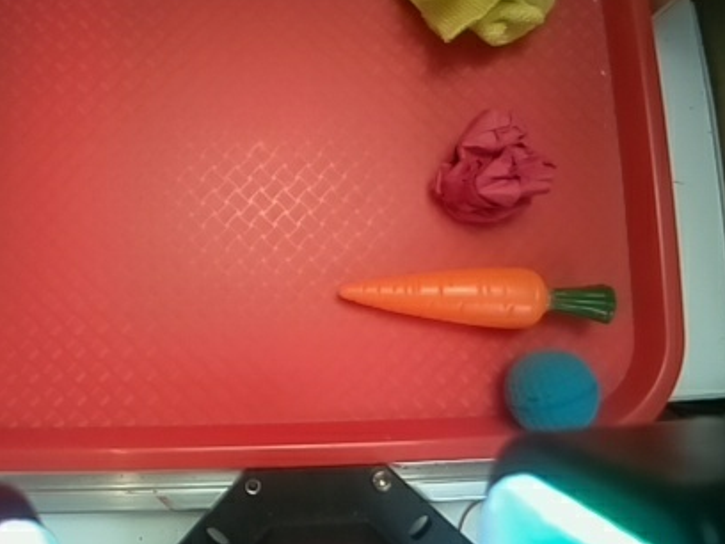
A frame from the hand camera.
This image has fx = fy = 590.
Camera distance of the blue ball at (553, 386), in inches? 10
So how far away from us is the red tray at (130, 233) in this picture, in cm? 28
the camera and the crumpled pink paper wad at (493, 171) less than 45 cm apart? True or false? True
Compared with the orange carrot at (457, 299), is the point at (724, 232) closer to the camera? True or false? False
